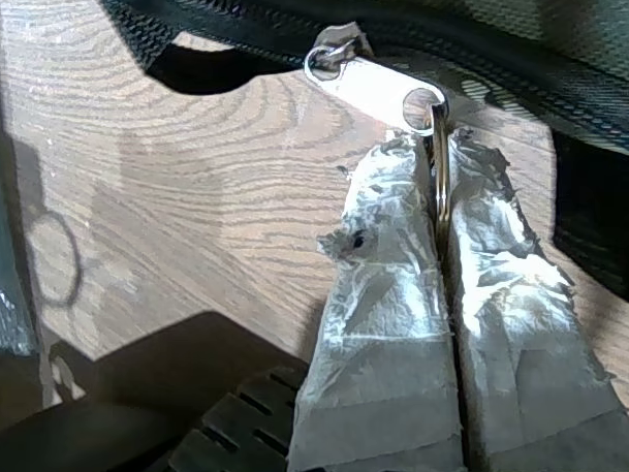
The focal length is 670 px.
Question: Distance from the surface at column 195, row 343 to the surface at column 577, row 54, in centimetres? Reply in plain English.
Answer: It comes to 41.8 cm.

Question: Say which is more distant from the camera: the surface at column 577, row 54 or the surface at column 275, row 155. Reply in plain English.
Answer: The surface at column 275, row 155.

Question: What distance is the surface at column 195, row 343 from the camera at, in centimetres? Reply in plain English.
Answer: Roughly 49.2 cm.

Question: How much distance separates the camera from the surface at column 27, row 449, in centimetres? Reply in plain English.
Answer: The camera is 46.1 cm from the surface at column 27, row 449.

Question: Who's closer to the camera, the surface at column 217, row 350 or the surface at column 135, row 394? Reply in plain English.
Answer: The surface at column 217, row 350, I think.

Question: How far away from the viewer does the surface at column 312, row 13 sit, in centimetres? Reply in plain English.
Answer: That's 12.7 cm.

Question: how far is it the surface at column 312, row 13 to the surface at column 27, row 449
I need it in centimetres. Reply in plain English.
Answer: Straight line: 42.3 cm.

Question: What is the true 3D distance from the surface at column 275, row 155 to the surface at column 135, row 394, in centimetres? Reply in plain English.
Answer: They're about 27.9 cm apart.

